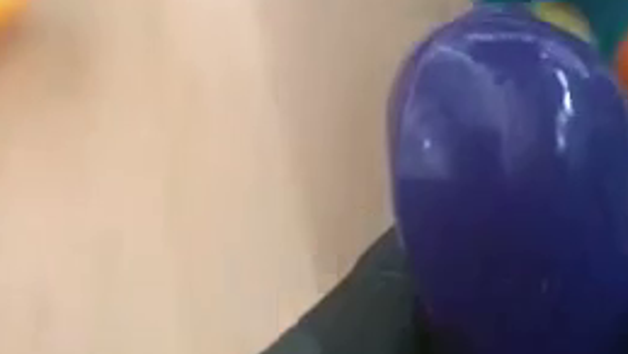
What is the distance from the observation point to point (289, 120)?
1.022 ft

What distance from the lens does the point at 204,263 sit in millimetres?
279

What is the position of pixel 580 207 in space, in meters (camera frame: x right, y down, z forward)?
(0.026, 0.003, 0.075)

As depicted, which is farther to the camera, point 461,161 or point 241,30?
point 241,30

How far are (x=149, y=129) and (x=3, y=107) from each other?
2.12 inches

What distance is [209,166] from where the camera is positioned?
0.300 metres

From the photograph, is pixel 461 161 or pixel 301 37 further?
pixel 301 37

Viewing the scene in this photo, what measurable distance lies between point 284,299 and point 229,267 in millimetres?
23

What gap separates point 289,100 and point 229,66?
0.030m

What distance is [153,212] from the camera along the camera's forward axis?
0.289 metres

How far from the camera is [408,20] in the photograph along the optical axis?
34.2 centimetres

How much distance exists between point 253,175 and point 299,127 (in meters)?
0.028

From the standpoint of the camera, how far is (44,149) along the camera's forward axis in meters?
0.302

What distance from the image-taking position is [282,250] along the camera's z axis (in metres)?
0.283

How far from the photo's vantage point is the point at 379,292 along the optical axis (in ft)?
0.264

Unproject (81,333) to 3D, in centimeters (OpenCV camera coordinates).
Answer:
(-7.3, 4.9, 26.6)

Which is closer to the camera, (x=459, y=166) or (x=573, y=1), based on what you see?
(x=459, y=166)
